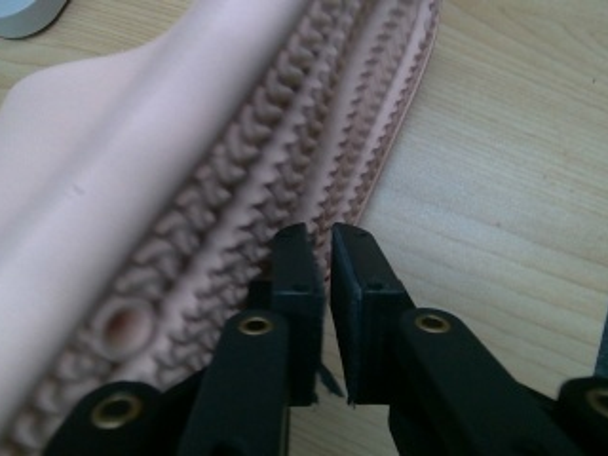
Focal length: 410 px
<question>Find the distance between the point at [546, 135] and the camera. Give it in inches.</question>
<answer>Around 7.0 inches.</answer>
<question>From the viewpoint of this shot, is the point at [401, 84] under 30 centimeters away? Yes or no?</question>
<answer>Yes.</answer>
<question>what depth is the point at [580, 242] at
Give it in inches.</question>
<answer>Around 6.5 inches.</answer>
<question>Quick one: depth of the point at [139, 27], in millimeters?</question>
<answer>Around 197 millimeters.</answer>
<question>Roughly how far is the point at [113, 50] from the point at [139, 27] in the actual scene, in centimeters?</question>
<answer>Around 1.7 centimeters.</answer>
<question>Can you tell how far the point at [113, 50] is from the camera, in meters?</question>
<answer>Around 0.193 meters.</answer>
